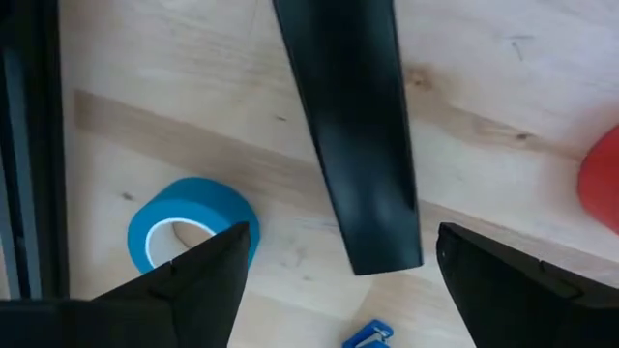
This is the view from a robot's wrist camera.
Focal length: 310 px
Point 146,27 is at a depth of 13.8 centimetres.
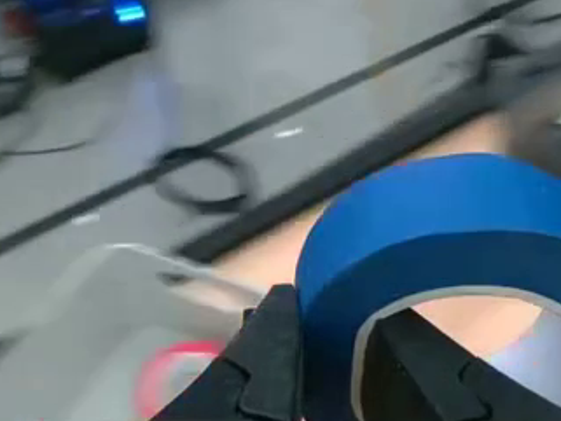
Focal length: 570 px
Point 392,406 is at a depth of 8.1 centimetres.
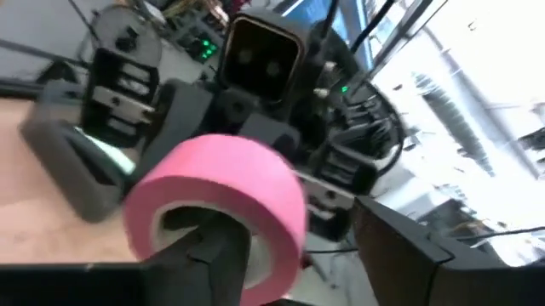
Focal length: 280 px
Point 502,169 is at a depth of 370.5 centimetres.
